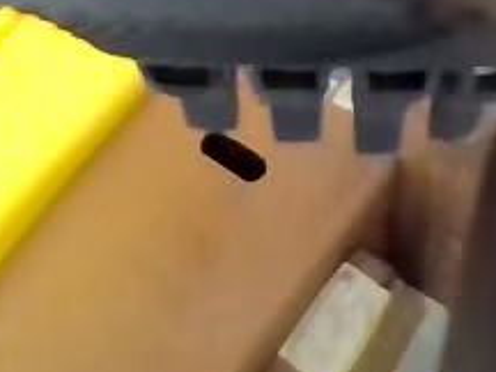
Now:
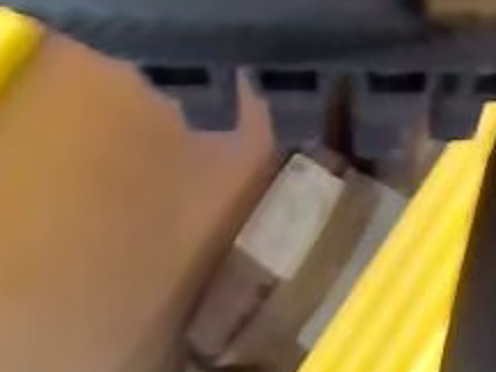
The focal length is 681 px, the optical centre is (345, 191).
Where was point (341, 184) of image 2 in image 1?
[387, 296]
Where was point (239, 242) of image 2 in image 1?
[284, 353]
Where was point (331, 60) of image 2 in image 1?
on the gripper
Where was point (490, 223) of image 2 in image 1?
on the gripper
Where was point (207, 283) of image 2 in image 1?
out of view
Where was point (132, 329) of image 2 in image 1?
out of view
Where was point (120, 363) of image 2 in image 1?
out of view
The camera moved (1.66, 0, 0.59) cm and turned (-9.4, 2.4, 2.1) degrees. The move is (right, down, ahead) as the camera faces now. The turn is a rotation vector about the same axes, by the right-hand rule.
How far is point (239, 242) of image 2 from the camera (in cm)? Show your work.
Match in image 1: (284, 353)
Lens distortion: small
Without the rotation = (284, 353) rotated by (9.4, -2.4, -2.1) degrees = (261, 241)
Disparity in x = 261 − 239 = 22 px
Pixels from centre = 261 − 345 = -84 px
Depth = (focal length × move right − pixels from centre × move ahead) ÷ disparity = (681 × 1.66 − (-84) × 0.59) ÷ 22 = (1130.46 − (-49.56)) ÷ 22 = 1180.02 ÷ 22 = 53.6 cm
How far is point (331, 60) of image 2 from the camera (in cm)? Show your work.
Match in image 1: it moves with the camera, so can't triangulate
Estimated depth ≈ 8.2 cm
